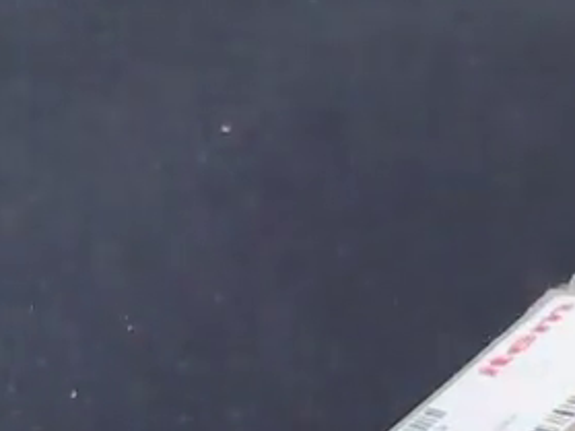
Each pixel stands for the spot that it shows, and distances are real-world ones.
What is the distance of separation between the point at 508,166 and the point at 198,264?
107 mm

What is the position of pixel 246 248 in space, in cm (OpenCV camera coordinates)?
(-1.3, 1.0, 35.1)

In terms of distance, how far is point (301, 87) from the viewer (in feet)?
1.269

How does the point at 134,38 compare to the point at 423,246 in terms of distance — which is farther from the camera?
the point at 134,38

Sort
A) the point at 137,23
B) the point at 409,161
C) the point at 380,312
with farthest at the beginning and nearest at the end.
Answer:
the point at 137,23
the point at 409,161
the point at 380,312

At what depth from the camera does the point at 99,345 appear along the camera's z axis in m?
0.332

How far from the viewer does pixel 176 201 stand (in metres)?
0.360

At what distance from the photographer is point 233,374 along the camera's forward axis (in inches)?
12.90

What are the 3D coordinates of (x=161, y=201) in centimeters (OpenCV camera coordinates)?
(-4.0, -0.5, 36.0)

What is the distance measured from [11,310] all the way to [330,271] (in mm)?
98

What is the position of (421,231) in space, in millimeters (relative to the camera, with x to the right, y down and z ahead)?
(42, 5, 356)

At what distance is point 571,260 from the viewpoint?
0.351 meters

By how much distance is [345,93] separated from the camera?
0.386 meters

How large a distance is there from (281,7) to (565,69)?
0.344 ft

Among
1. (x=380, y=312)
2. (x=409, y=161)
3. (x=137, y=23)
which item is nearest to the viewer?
(x=380, y=312)

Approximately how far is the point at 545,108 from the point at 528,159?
0.079 ft

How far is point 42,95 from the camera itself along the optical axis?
0.383 meters

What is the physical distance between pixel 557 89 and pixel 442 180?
61mm

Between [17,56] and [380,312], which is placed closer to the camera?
[380,312]

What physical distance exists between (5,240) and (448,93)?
0.156 metres

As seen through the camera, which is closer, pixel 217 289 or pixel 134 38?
pixel 217 289

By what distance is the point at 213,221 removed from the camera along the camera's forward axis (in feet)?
1.168

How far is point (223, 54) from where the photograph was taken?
0.394 m
